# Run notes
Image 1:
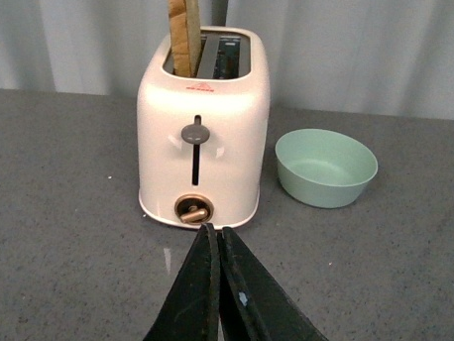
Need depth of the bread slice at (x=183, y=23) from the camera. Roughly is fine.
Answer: ~38 cm
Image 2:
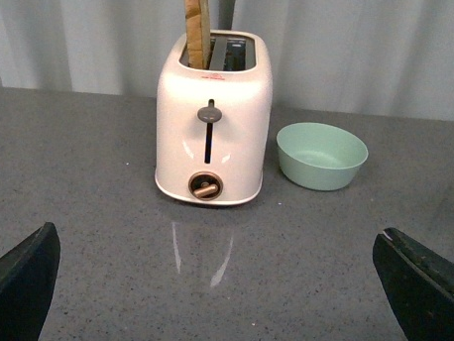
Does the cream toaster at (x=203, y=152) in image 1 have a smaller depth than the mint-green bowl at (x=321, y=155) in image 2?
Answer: yes
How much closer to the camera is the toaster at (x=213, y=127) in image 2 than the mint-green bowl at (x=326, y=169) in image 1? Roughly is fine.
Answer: 12 cm
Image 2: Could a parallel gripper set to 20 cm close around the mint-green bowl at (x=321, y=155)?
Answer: yes
